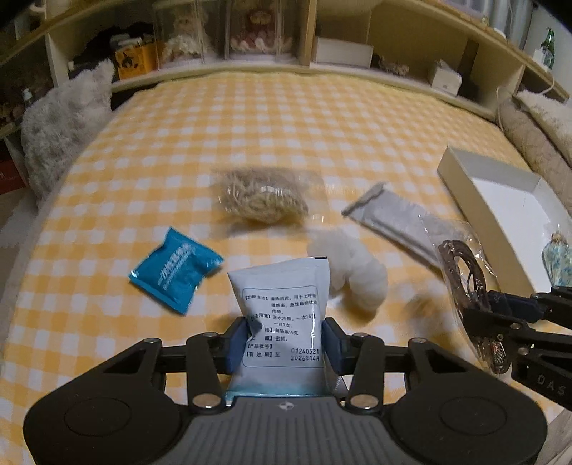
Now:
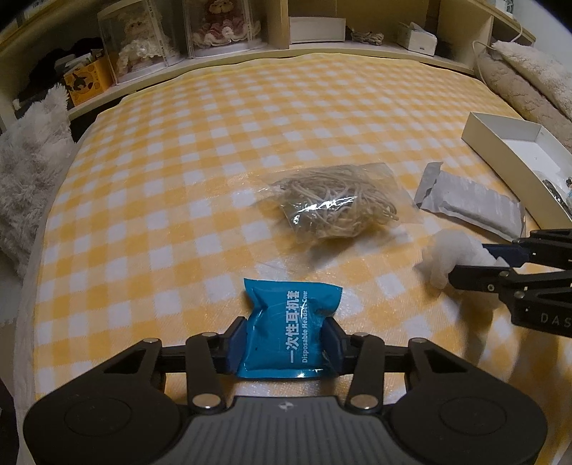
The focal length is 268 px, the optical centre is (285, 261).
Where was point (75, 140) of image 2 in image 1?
[112, 110]
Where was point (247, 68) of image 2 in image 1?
[267, 79]
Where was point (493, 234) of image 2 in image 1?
[417, 254]
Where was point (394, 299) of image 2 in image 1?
hidden
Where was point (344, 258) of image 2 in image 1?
[254, 236]
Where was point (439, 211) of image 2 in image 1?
[364, 221]
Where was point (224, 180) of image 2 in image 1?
[197, 166]
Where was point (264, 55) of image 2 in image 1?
[287, 69]
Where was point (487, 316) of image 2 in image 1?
[370, 317]
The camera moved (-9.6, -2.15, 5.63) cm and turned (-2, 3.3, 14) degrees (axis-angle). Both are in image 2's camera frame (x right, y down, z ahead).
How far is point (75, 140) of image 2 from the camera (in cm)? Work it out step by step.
Same point in image 1: (112, 110)
Lens distortion: too large to triangulate
Depth by eye ~ 41.3 cm
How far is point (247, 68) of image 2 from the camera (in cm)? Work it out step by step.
Same point in image 1: (267, 79)
Lens distortion: too large to triangulate
Depth by eye ~ 41.3 cm
